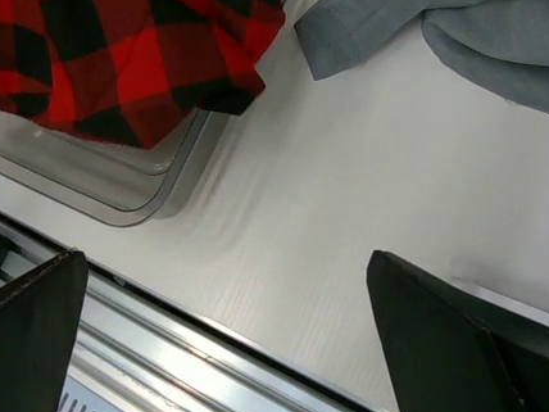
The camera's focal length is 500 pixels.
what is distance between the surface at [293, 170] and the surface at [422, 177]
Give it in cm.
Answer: 10.7 cm
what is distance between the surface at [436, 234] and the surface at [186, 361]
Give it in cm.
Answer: 22.7 cm
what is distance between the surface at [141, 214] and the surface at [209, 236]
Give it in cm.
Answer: 8.8 cm
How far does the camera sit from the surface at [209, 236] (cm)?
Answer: 44.4 cm
